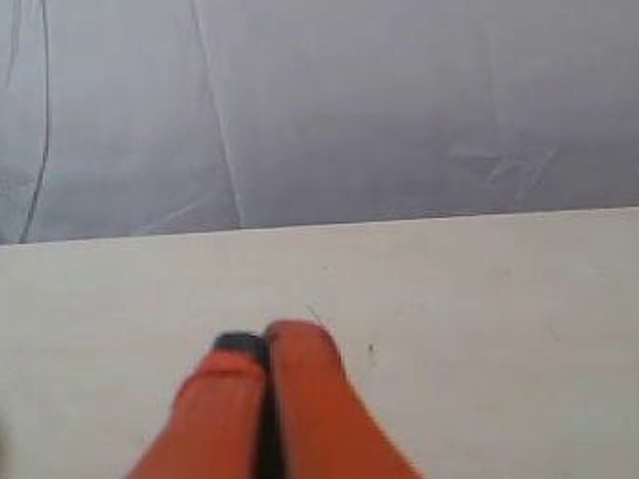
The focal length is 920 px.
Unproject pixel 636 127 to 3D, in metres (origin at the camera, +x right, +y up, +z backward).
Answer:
(0.261, 0.093, -0.772)

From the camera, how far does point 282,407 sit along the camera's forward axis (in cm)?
9.7

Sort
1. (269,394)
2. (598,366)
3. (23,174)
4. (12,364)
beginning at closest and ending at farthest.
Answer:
(269,394) → (598,366) → (12,364) → (23,174)

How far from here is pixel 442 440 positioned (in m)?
0.472

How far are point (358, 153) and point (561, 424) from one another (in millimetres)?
402

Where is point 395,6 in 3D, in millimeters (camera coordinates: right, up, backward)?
(64, 195, -759)

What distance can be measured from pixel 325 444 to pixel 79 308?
58.8 centimetres

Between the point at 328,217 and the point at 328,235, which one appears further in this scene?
the point at 328,217

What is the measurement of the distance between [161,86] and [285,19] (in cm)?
13.8

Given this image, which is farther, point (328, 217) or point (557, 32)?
point (328, 217)

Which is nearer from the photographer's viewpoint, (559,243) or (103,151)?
(559,243)

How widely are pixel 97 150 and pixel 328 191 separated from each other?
0.754 feet

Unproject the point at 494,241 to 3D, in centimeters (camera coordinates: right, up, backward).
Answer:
(12.3, -0.1, -65.9)

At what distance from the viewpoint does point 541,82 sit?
0.768 metres

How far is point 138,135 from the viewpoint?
863 mm

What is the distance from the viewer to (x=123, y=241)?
0.749 metres

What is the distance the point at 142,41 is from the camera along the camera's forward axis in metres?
0.816

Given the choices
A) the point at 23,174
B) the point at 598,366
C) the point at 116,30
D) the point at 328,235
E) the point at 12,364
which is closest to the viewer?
the point at 598,366

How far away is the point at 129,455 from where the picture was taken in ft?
1.618

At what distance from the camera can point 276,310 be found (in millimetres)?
611

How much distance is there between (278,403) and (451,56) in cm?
70.5

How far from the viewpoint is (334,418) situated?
9.4 cm

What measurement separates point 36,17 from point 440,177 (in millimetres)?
399
